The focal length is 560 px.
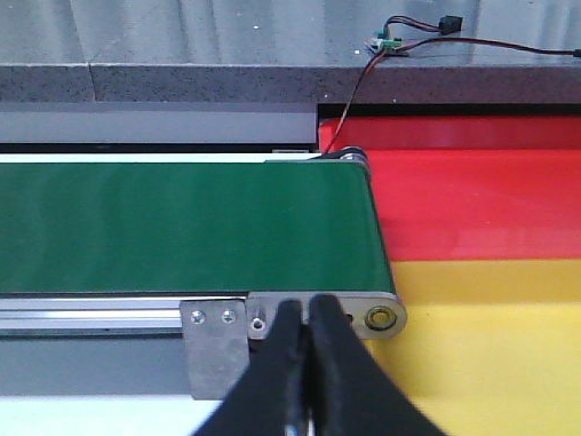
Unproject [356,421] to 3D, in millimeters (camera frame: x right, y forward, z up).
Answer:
(8, 72, -25)

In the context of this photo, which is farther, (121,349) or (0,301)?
(121,349)

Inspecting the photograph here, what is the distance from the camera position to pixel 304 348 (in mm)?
92

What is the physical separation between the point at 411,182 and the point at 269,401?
0.472 m

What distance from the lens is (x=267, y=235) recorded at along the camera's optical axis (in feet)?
1.099

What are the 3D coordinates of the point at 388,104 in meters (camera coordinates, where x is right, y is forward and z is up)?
(0.101, 0.574, 0.117)

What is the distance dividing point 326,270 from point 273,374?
0.221m

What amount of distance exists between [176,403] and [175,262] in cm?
7.8

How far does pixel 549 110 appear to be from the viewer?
1.880 feet

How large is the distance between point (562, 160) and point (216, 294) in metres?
0.426

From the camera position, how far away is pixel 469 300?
14.87 inches

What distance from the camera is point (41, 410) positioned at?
0.317m

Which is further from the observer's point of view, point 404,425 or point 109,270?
point 109,270

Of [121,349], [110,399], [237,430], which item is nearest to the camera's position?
[237,430]

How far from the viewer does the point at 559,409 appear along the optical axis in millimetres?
306

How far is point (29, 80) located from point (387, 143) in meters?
0.359

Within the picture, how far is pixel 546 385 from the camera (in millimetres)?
320

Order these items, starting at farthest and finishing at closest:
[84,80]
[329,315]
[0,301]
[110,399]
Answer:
[84,80] > [110,399] > [0,301] > [329,315]

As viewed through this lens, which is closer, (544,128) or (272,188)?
(272,188)

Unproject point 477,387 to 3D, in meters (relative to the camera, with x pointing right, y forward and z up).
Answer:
(0.105, 0.320, -0.094)

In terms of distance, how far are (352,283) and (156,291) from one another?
10.1 centimetres

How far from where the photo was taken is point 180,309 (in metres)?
0.290

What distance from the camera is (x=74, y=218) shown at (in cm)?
35.3
